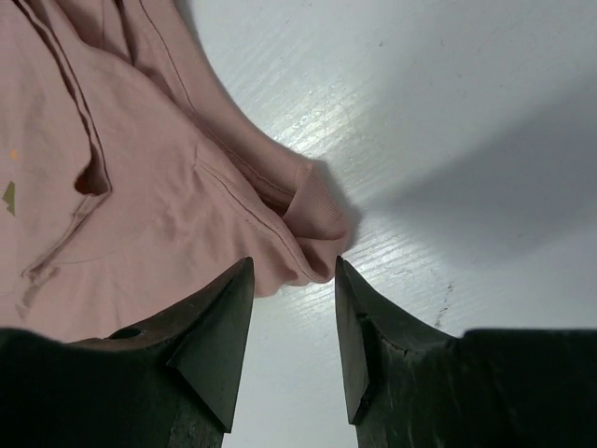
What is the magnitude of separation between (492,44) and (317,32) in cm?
7.2

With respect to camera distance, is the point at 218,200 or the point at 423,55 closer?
the point at 423,55

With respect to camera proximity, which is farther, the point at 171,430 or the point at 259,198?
the point at 259,198

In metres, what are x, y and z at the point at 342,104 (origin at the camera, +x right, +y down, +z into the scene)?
(0.017, -0.054, 0.168)

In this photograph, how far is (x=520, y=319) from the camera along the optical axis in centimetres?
16.7

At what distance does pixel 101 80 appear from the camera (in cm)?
21.5

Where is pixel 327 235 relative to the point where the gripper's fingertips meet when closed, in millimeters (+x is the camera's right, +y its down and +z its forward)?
(16, -12, 33)

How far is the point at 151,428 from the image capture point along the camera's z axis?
0.204 feet

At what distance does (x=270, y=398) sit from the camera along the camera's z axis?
0.829 feet

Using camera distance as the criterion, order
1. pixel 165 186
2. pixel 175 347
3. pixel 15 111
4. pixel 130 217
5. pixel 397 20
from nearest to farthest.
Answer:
1. pixel 175 347
2. pixel 397 20
3. pixel 165 186
4. pixel 130 217
5. pixel 15 111

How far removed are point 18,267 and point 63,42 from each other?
0.194 m

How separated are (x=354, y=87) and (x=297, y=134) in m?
0.036

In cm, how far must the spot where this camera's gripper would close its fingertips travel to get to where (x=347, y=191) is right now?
5.2

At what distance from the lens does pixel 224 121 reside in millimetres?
193

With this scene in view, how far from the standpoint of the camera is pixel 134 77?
0.204m

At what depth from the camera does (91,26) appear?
8.10 inches

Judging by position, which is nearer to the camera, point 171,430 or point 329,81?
point 171,430

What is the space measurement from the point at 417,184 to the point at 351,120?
1.65 inches

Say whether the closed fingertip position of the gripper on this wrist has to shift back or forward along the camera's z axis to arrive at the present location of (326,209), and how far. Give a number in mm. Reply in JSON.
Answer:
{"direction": "forward", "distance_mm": 31}

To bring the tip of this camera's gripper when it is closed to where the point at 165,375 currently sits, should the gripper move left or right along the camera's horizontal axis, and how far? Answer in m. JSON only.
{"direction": "left", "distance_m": 0.018}

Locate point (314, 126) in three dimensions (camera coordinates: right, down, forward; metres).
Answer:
(0.004, -0.046, 0.177)

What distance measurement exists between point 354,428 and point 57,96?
0.849 ft

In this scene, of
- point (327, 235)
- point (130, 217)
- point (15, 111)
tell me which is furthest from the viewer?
point (15, 111)

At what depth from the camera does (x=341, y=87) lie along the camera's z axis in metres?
0.165

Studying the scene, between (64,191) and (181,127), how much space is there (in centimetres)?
12.2

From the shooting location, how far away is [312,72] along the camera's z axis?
0.168m

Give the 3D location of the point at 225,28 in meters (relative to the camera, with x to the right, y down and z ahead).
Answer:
(-0.040, -0.095, 0.179)
